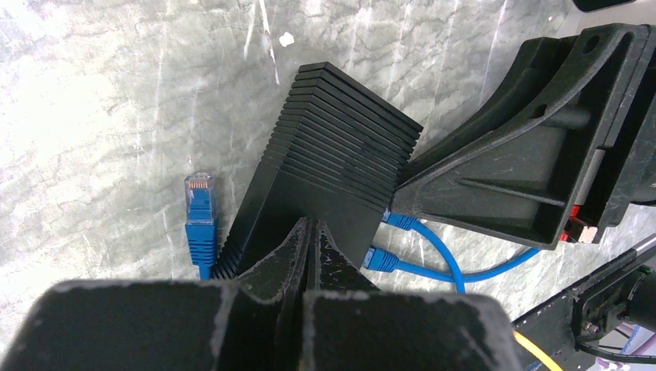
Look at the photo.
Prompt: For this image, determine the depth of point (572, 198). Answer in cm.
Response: It's 15 centimetres away.

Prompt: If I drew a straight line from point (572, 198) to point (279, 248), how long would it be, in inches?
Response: Looks like 5 inches.

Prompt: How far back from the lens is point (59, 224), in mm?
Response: That's 137 millimetres.

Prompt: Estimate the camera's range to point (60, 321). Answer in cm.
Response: Roughly 3 centimetres from the viewpoint.

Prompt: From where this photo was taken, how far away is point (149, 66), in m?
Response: Its depth is about 0.14 metres.

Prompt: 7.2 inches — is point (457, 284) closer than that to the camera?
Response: no

